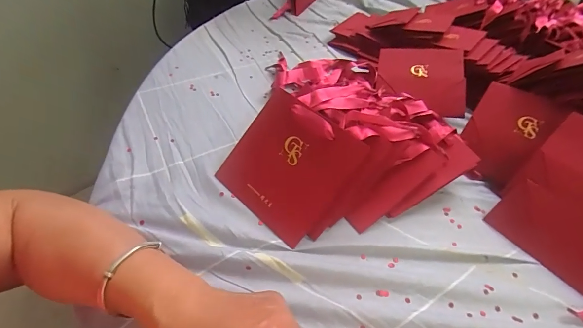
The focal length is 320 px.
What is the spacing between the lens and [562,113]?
441 mm

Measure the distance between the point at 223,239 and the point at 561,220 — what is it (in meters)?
0.39

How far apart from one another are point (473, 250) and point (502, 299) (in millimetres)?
55

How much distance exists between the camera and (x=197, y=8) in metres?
1.14

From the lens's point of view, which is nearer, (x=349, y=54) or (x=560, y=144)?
(x=560, y=144)

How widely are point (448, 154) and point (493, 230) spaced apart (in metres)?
0.11

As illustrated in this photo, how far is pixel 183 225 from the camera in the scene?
0.35 meters

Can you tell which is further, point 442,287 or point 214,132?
point 214,132

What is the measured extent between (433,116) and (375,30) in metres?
0.30

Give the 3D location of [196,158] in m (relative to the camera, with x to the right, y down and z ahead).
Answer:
(-0.127, -0.008, 0.421)

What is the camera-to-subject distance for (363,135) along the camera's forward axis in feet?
1.16

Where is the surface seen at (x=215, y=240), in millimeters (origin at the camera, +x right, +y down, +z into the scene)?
(-82, 83, 344)

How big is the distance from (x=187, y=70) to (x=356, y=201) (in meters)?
0.38

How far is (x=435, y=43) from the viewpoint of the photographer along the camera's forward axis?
0.59 m

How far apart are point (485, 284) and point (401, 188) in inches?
5.20

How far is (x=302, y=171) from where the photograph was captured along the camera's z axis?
358 mm

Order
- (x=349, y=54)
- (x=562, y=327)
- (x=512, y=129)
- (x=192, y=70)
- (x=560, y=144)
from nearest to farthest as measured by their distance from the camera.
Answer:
(x=562, y=327)
(x=560, y=144)
(x=512, y=129)
(x=192, y=70)
(x=349, y=54)

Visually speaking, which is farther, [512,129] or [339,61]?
[339,61]

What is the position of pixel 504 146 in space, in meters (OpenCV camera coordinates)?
(0.305, -0.025, 0.453)

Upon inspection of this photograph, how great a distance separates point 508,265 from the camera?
363 millimetres

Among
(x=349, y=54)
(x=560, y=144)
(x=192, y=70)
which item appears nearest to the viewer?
(x=560, y=144)

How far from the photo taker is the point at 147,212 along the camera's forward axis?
358 millimetres

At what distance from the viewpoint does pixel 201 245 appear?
337 millimetres
